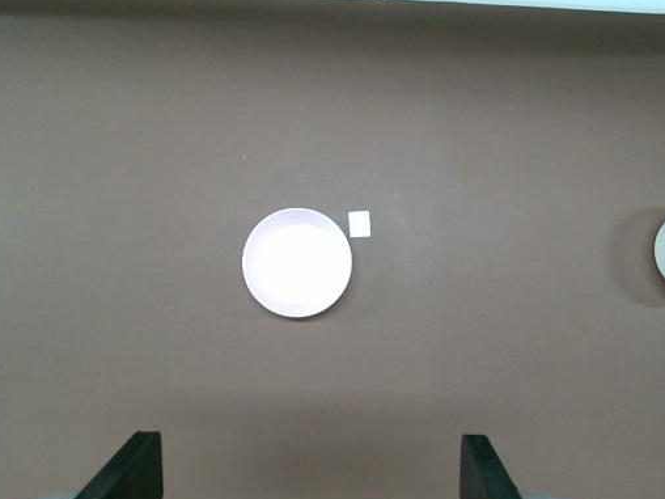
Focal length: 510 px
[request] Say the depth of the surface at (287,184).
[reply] Approximately 59.8 cm.
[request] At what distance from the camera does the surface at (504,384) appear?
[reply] Approximately 57.6 cm.
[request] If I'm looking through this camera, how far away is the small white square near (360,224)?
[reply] Approximately 59.2 cm.
